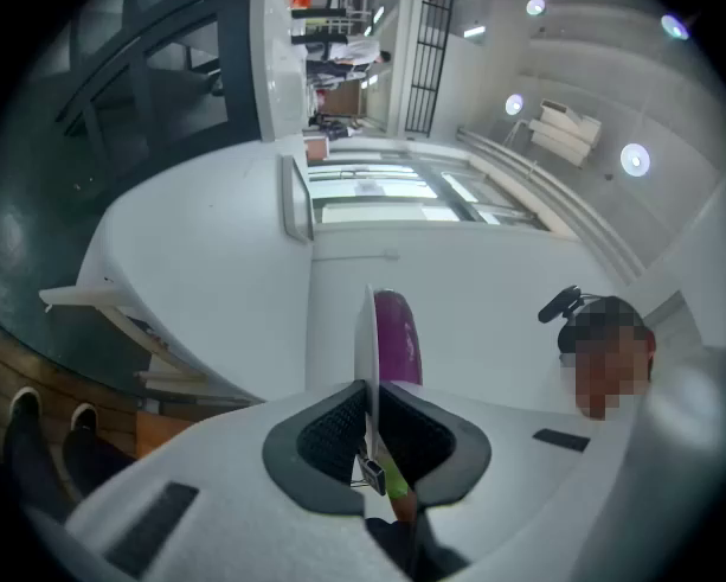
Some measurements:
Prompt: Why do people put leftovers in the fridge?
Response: The cold slows spoilage, so the food stays safe to eat for longer.

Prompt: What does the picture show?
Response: A fisheye view from a gripper holding a thin white object upright near a purple item on a white table, with a person at the side and a large bright room beyond.

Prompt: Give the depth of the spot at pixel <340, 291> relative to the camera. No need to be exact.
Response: 0.99 m

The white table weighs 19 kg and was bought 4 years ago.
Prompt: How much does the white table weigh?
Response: The white table weighs 19 kg.

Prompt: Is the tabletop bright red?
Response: No, the tabletop is white.

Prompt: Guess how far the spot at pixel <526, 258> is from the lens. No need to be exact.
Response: 1.24 m

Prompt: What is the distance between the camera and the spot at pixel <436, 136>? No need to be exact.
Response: 3.72 m

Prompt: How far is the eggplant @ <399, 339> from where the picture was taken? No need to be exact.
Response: 0.11 m

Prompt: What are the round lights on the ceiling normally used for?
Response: Lighting the room

